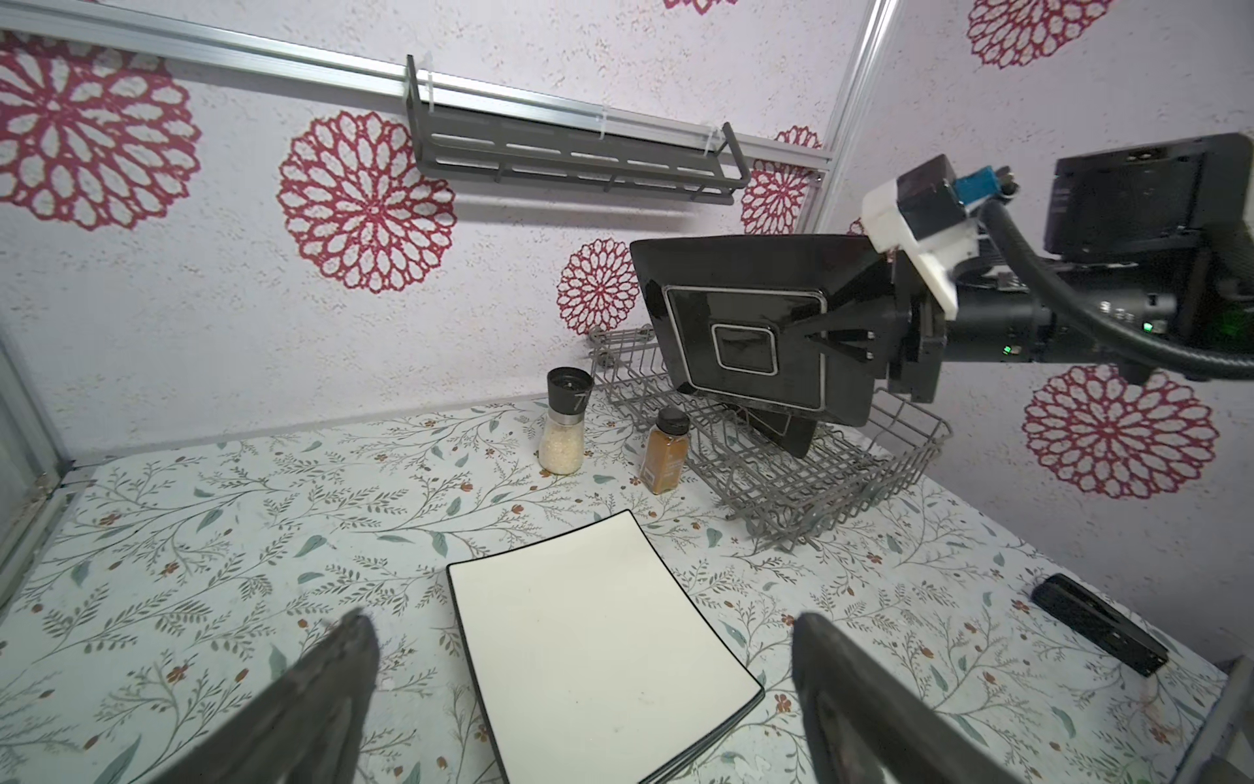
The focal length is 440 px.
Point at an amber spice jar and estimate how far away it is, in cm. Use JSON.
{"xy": [667, 451], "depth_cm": 57.1}
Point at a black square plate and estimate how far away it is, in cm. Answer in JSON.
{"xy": [746, 298], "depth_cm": 37.9}
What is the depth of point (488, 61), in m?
0.551
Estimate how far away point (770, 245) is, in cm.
34.5
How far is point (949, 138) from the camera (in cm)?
71.0
